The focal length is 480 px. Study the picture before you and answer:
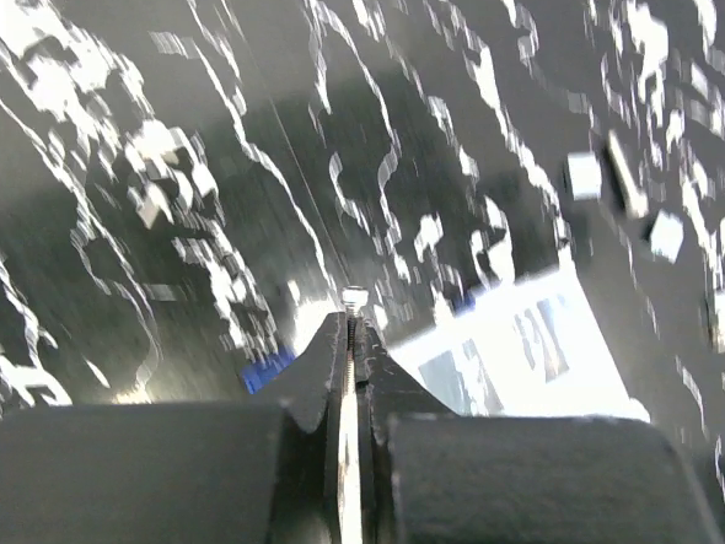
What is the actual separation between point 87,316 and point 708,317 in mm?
370

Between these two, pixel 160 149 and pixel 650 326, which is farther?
pixel 650 326

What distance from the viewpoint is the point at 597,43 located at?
307 millimetres

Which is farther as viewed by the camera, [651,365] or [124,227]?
[651,365]

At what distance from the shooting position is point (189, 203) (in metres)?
0.24

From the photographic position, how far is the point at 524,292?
284mm

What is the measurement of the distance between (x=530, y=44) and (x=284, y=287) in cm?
21.3

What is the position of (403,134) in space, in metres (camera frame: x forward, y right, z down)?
(0.273, 0.023, -0.078)

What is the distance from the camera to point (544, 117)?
11.59 inches

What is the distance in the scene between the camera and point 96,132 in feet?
0.77

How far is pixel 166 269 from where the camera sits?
239 millimetres

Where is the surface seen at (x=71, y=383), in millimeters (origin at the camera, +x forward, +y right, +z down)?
(226, -139, 53)

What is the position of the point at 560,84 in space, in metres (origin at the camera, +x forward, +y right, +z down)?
(0.299, 0.124, -0.118)

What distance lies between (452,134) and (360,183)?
64mm

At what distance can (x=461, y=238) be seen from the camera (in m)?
0.28

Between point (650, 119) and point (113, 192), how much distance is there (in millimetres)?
328

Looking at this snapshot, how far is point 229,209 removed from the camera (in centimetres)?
24.8

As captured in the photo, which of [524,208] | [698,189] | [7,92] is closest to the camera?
[7,92]

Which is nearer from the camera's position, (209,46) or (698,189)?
(209,46)

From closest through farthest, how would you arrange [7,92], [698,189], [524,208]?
[7,92]
[524,208]
[698,189]

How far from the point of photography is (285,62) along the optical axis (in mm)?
260

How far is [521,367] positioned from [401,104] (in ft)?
0.55

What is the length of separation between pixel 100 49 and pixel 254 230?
0.12m
